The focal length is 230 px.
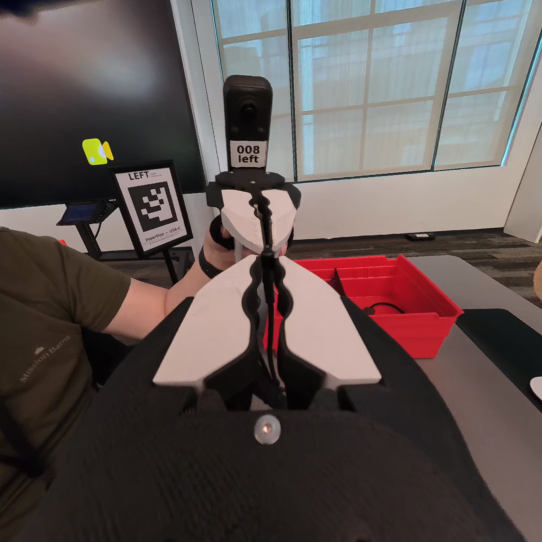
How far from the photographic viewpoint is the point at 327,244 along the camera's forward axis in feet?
9.523

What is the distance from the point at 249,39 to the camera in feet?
7.330

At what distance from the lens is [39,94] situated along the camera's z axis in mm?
1241

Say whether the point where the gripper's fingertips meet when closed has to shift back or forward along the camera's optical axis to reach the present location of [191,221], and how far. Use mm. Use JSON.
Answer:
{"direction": "forward", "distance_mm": 2526}

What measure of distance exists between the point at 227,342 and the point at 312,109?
2.994 m

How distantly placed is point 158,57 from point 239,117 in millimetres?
1383

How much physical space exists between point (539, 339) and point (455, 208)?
9.847ft

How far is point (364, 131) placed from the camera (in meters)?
2.498

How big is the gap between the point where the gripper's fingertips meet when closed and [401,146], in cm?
311.2

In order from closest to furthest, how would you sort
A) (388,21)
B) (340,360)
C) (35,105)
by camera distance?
(340,360)
(35,105)
(388,21)

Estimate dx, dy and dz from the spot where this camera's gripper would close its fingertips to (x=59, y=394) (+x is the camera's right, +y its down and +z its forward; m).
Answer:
(-0.307, 0.188, 0.187)

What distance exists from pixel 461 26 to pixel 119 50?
2912mm

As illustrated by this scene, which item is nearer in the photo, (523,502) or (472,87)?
(523,502)

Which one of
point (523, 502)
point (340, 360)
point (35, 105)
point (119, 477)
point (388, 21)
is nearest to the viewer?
point (119, 477)

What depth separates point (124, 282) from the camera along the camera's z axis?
419 mm

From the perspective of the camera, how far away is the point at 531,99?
221.0 centimetres

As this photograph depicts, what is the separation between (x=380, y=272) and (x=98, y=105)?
1662 millimetres

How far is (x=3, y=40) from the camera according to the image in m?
1.145

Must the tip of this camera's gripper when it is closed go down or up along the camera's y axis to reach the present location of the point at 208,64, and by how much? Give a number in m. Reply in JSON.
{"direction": "up", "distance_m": 2.058}

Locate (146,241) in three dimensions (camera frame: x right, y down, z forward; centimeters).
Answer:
(-45.0, -10.7, 81.9)

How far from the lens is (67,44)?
112.9 centimetres

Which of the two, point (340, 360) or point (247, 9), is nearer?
point (340, 360)

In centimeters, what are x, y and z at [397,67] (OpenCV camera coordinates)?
(124.5, -201.1, 224.6)

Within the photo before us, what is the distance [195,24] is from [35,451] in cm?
317.1

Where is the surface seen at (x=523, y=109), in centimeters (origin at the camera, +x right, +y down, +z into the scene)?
(250.2, -159.7, 225.1)

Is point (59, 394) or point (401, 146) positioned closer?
point (59, 394)

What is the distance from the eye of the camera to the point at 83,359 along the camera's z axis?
385mm
